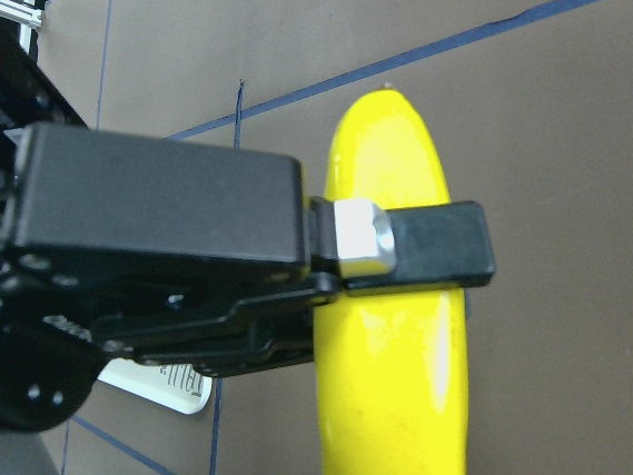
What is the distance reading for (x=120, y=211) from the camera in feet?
0.336

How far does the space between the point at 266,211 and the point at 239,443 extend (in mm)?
436

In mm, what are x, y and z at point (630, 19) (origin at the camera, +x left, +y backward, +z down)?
(-176, -287, -122)

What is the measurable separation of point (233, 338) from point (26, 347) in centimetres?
5.6

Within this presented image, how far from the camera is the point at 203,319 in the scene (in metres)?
0.130

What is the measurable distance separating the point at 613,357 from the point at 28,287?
28.1 centimetres

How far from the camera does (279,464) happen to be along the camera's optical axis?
1.478 ft

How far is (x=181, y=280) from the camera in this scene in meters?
0.120

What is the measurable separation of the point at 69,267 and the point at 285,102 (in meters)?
0.415

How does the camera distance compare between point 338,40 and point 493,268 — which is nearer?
point 493,268

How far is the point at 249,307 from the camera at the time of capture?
0.415 ft

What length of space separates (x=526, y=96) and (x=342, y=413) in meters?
0.269

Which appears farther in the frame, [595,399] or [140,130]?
[140,130]

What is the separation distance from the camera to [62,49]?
101.9 centimetres

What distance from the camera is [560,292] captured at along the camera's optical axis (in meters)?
0.300

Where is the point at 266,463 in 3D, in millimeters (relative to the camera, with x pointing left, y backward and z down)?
(45, -462, 203)

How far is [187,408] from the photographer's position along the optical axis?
0.550 m

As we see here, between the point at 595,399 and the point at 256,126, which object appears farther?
the point at 256,126

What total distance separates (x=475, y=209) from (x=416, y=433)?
0.184 feet

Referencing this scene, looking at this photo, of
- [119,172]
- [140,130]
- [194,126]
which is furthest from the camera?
[140,130]

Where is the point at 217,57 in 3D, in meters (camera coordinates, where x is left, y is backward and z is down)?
(0.115, -0.597, -0.210)

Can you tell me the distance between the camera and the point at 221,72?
0.587 meters

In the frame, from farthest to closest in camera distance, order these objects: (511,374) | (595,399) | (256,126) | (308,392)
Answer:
(256,126) > (308,392) > (511,374) > (595,399)
